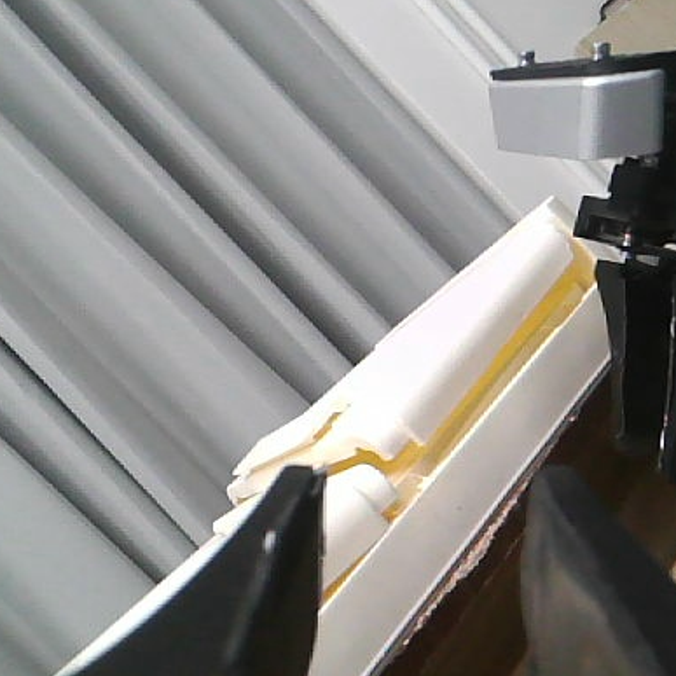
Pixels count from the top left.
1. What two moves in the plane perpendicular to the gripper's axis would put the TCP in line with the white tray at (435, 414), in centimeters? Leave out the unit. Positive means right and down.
(0.8, 10.3)
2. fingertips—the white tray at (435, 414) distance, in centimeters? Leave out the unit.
23.7
